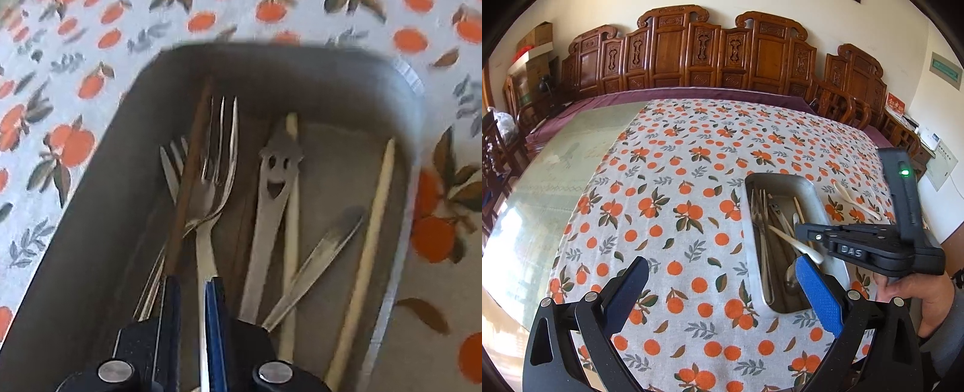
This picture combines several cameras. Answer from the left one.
Query: How far back from the lens is the metal tray at (x=85, y=206)? Reply in plain English.
Result: 0.160 metres or so.
Query: I'd like the distance from the camera to pixel (x=380, y=146). Reply in plain English.
Result: Around 0.187 metres.
Query: Say which is more distant from the camera: pixel (x=189, y=179) or pixel (x=445, y=264). Reply in plain English.
Result: It's pixel (x=189, y=179).
Query: Estimate the distance from the camera to pixel (x=252, y=48). Reply in plain English.
Result: It's about 0.172 metres away.
Query: Quick check: how far is pixel (x=252, y=48) from pixel (x=226, y=288)? Reply in plain English.
Result: The distance is about 0.104 metres.
Query: Kindly provide the distance between pixel (x=189, y=179) and the metal tray at (x=85, y=206). Reply in plain English.
Result: About 0.052 metres, straight-line.
